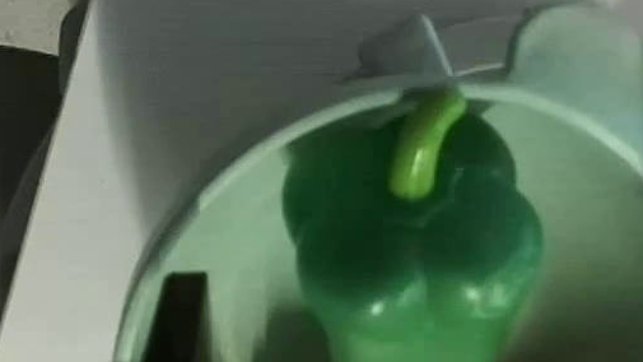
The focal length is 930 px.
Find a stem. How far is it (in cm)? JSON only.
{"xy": [439, 108], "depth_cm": 16.2}
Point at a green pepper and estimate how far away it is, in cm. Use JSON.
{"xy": [411, 223], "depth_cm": 16.4}
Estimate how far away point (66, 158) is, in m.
0.240
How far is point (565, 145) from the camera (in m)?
0.182
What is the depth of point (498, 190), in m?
0.167
